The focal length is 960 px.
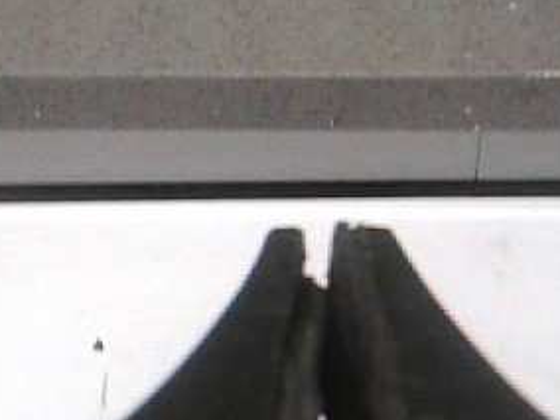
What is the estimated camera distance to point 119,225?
0.58 m

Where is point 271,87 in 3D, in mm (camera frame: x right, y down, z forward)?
(-5, -68, 535)

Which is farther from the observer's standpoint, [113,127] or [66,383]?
[113,127]

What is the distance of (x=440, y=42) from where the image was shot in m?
0.55

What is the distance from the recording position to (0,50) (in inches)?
21.88

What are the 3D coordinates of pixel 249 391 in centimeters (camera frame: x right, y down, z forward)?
(-0.2, 1.5, 8.4)

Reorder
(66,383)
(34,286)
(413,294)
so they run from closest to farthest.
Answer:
(413,294)
(66,383)
(34,286)

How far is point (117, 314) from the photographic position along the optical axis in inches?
20.91

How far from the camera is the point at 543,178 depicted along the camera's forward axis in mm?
592

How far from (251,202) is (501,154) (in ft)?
0.51

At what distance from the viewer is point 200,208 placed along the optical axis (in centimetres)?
59.3

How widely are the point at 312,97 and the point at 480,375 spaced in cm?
45.9

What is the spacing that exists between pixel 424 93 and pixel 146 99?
0.512ft

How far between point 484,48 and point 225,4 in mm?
162

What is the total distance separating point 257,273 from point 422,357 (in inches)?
1.07

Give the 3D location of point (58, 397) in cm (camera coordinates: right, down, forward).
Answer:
(-10.7, 8.9, 49.4)

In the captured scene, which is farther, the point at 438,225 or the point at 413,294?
the point at 438,225

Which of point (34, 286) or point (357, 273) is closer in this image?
point (357, 273)

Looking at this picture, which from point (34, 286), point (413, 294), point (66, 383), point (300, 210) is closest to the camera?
point (413, 294)

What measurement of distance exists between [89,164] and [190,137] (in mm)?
65

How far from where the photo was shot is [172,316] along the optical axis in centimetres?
52.8

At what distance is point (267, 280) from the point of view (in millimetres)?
108

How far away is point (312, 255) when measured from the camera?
0.55 meters
